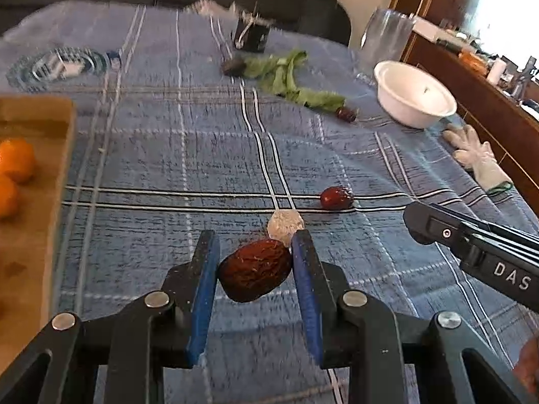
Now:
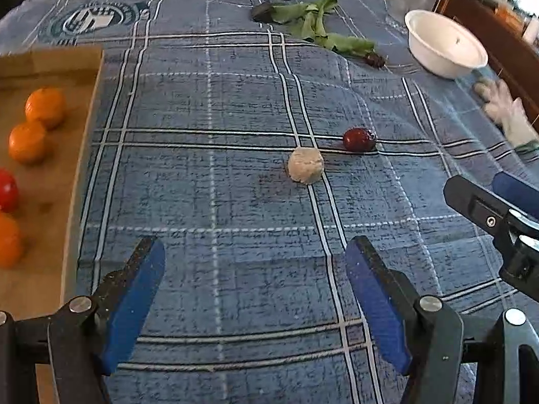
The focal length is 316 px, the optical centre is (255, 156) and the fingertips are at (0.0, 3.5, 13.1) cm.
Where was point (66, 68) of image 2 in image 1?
[36, 117]
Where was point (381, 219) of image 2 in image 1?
[364, 277]
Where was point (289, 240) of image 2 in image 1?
[274, 306]
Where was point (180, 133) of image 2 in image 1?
[155, 195]
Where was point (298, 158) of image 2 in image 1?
[279, 221]
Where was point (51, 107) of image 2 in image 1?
[21, 159]
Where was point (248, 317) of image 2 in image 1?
[239, 386]
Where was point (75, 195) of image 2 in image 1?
[50, 264]
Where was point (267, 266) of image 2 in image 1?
[254, 334]
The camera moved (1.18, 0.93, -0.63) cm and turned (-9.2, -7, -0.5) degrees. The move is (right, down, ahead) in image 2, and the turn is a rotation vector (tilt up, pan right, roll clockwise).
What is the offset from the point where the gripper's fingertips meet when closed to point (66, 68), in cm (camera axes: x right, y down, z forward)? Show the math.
Match in image 1: (36, 117)
Lens distortion: too large to triangulate
Depth by eye: about 24.0 cm
Right of the camera: about -17.1 cm
Down from the camera: about -8.0 cm
Offset = (right, down, depth) - fingertips = (-17.1, -8.0, 24.0) - (0.0, 3.5, 13.1) = (-17.1, -11.5, 10.9) cm
Between the fingers? no
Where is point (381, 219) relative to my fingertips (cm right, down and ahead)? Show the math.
Match in image 1: (364, 277)
Lens distortion: noticeable, but triangulation still works here
Corrected for the turn = (364, 277) rotated by (9.2, 7, 0.5) degrees = (402, 227)
Disparity in x = 402 - 381 = 21 px
Pixels from centre = 402 - 255 = 147 px
Depth = (focal length * move right - pixels from centre * move ahead) / disparity = (316 * 1.18 - 147 * (-0.63)) / 21 = (372.88 - (-92.61)) / 21 = 465.49 / 21 = 22.2 cm
Right of the camera: about 9.5 cm
Down from the camera: about 4.8 cm
Offset = (right, down, depth) - fingertips = (9.5, 4.8, 22.2) - (0.0, 3.5, 13.1) = (9.5, 1.3, 9.1) cm
Between the fingers? no
